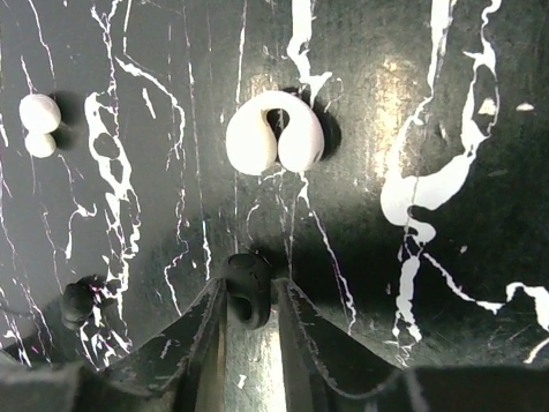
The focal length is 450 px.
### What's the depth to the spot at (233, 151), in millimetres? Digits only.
129

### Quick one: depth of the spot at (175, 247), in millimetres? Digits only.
179

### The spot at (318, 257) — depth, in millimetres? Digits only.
140

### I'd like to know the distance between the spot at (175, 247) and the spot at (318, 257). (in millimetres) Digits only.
66

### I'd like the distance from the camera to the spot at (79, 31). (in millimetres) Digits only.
174

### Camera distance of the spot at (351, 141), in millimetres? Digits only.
123

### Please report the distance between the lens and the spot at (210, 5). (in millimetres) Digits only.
136

